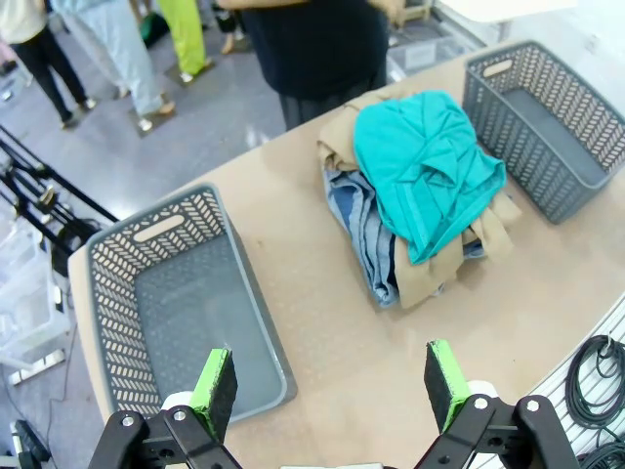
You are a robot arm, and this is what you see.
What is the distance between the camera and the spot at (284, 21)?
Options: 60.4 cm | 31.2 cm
60.4 cm
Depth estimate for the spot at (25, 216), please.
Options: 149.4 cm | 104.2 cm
104.2 cm
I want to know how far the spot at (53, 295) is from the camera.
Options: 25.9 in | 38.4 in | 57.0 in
57.0 in
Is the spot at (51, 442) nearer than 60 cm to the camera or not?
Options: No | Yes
No
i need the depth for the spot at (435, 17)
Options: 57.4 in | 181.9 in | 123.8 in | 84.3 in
84.3 in
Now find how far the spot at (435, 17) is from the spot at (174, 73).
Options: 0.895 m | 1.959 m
1.959 m
